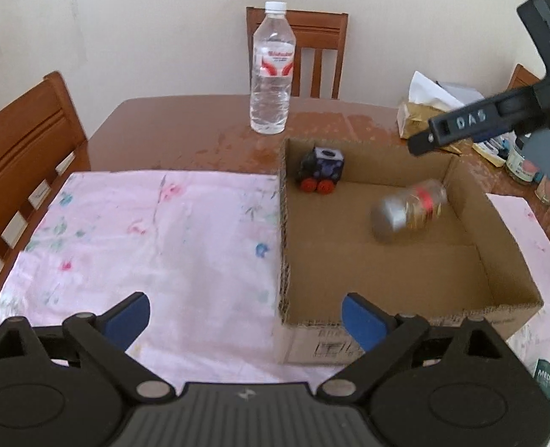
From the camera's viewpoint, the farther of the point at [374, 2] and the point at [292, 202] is the point at [374, 2].
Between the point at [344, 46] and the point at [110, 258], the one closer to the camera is the point at [110, 258].
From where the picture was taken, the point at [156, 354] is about 23.6 centimeters away.
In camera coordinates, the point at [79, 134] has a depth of 48.6 centimeters.
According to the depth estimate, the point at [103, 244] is 31.6 centimeters from the camera.
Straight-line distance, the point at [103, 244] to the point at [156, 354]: 15.0 centimeters.
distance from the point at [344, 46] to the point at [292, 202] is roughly 104.4 centimeters
